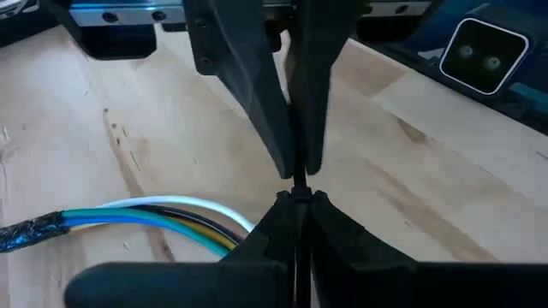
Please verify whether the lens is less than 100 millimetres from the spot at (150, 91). no
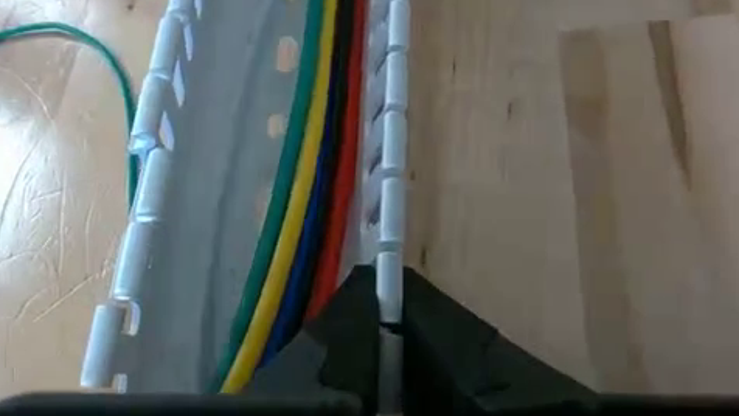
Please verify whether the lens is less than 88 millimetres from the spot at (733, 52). no
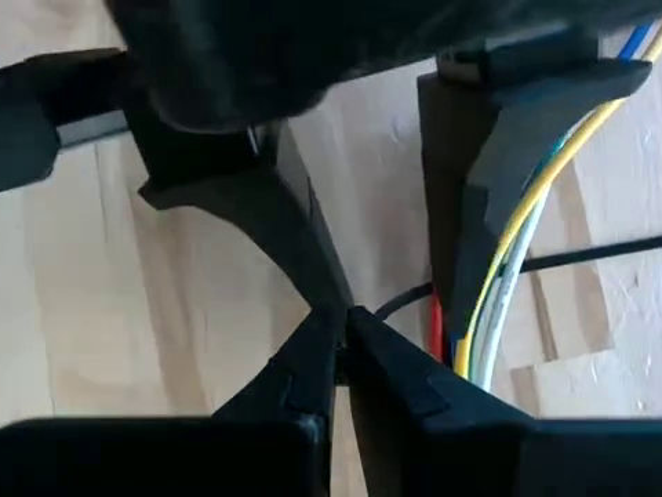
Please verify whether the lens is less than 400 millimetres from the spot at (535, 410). yes
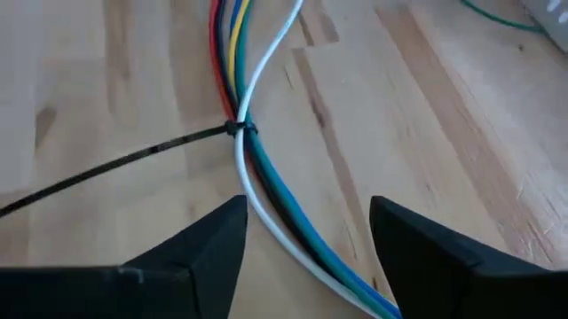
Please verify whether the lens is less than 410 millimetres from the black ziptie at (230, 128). yes
